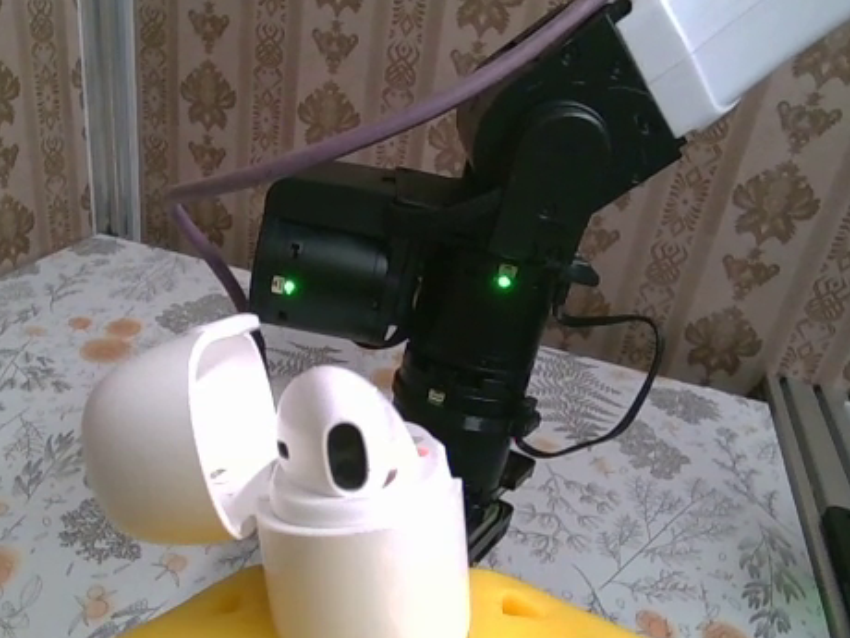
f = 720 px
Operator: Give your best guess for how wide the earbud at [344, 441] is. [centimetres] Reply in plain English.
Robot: About 1.2 cm.
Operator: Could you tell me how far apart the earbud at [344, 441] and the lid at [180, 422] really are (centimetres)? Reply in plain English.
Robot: About 1.5 cm.
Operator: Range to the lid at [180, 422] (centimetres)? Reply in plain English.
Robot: That's 6.7 cm.
